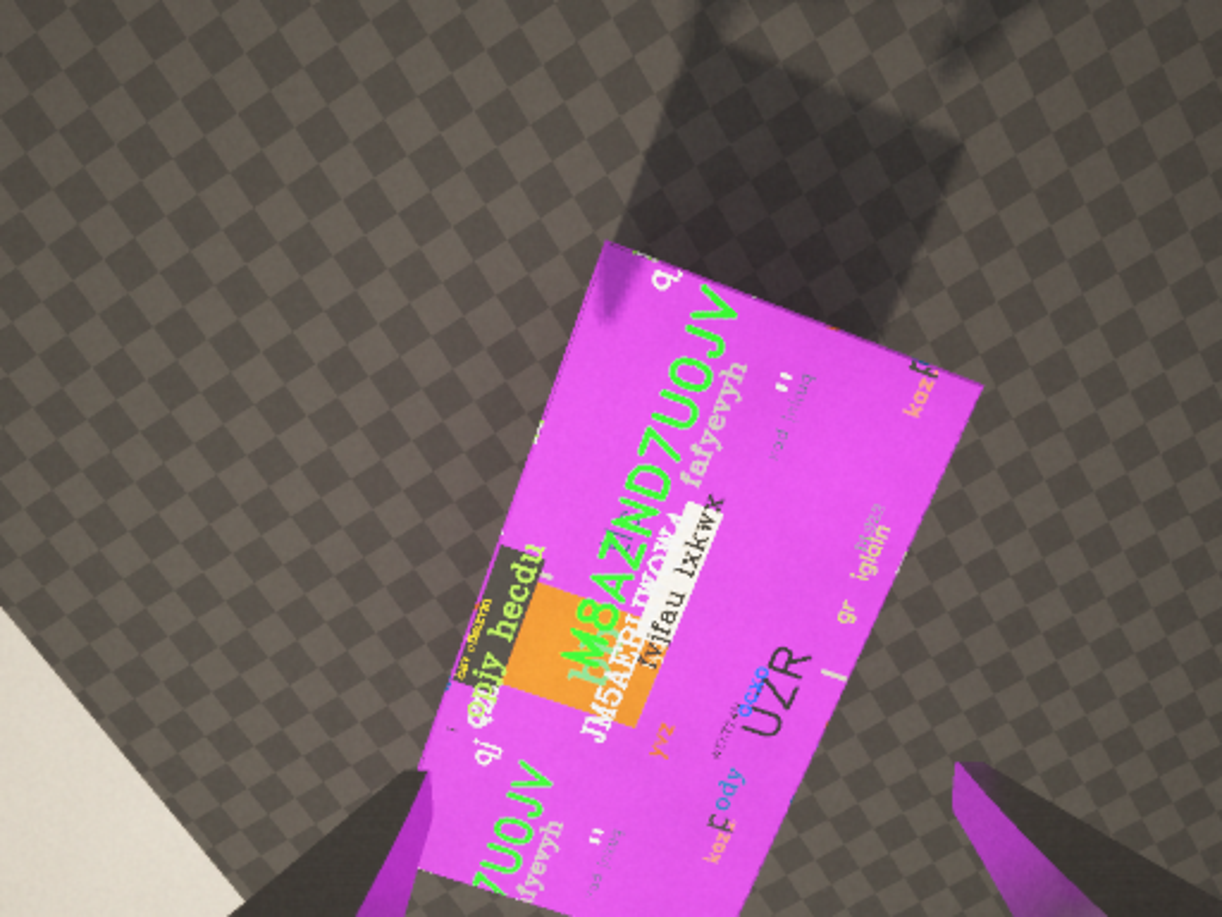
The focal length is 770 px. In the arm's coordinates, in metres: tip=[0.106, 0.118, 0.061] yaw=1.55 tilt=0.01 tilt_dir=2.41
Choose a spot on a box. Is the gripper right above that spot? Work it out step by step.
Box: at (679, 595)
Spot straight below the gripper: (652, 573)
Error right in the picture ≈ 0.006 m
Error up in the picture ≈ -0.006 m
Picture right, in the arm's axes = (cos(yaw), sin(yaw)) = (cos(1.55), sin(1.55)) = (0.021, 1.000)
Picture up, in the arm's axes = (-sin(yaw), cos(yaw)) = (-1.000, 0.021)
Move = error right × picture right + error up × picture up = 0.006 × (0.021, 1.000) + (-0.006) × (-1.000, 0.021) = (0.006, 0.006) m
New position = tip + move = (0.106, 0.118) + (0.006, 0.006) = (0.112, 0.124) m
Distance to move = √(0.006² + 0.006²) = 0.008 m
Lined up (within 0.02 m)? 0.008 < 0.02, so yes
